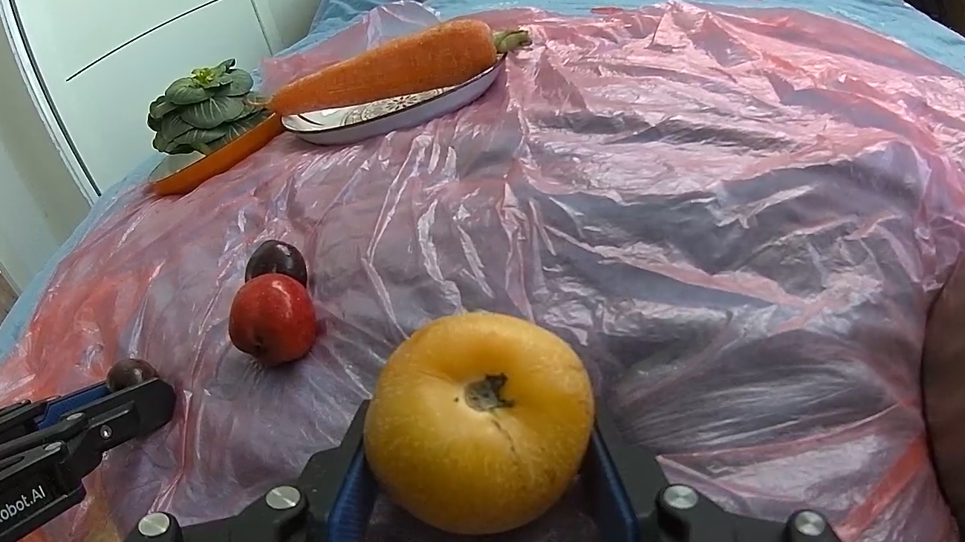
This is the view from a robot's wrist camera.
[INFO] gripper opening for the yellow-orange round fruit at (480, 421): 0.047 m
